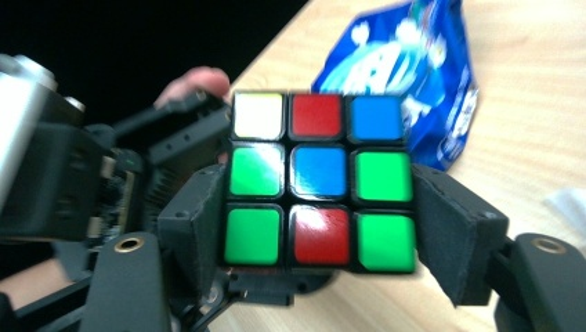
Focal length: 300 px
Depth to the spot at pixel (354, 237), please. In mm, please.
86 mm, roughly.
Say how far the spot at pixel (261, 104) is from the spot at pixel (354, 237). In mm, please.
About 50 mm.
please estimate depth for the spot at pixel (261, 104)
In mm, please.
Roughly 98 mm.
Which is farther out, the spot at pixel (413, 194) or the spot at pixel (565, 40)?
The spot at pixel (565, 40) is the more distant one.
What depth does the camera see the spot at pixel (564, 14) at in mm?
Depth: 240 mm.
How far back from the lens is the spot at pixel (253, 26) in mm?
It's roughly 1026 mm from the lens.
